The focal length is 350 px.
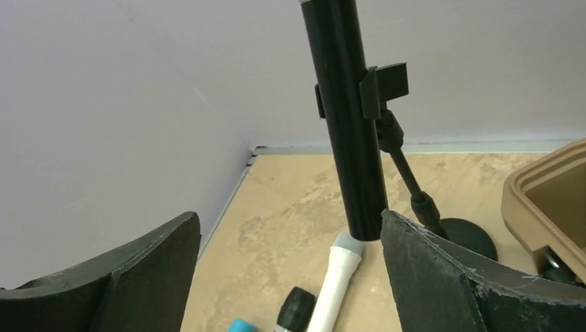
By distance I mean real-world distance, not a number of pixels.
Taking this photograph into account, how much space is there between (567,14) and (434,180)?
0.878ft

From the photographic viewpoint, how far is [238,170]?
35.48 inches

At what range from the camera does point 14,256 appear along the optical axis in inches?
21.73

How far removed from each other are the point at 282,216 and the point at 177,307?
57.0cm

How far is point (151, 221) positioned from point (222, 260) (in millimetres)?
172

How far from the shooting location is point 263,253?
653mm

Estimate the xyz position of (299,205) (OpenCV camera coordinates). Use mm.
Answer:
(12, 78, 682)

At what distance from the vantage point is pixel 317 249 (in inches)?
23.37

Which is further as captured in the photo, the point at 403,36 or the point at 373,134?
the point at 403,36

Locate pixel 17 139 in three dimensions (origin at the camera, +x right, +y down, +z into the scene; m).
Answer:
(-0.446, -0.042, 0.555)

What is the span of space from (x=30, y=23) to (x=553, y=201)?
2.508ft

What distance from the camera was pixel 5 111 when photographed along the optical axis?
1.785 ft

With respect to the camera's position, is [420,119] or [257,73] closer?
[420,119]

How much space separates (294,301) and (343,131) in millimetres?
339

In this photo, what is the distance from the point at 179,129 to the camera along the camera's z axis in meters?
0.774

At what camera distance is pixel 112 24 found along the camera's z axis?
2.180 feet

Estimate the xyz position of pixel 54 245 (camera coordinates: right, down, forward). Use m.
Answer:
(-0.416, 0.139, 0.594)

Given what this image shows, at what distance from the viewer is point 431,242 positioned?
10.3 centimetres

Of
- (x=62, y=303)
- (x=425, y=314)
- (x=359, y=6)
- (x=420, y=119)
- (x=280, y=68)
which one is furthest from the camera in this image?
(x=280, y=68)

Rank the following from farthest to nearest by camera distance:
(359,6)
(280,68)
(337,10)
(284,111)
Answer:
(284,111), (280,68), (359,6), (337,10)

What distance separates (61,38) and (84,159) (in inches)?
8.34

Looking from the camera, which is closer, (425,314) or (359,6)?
(425,314)

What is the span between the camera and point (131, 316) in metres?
0.085
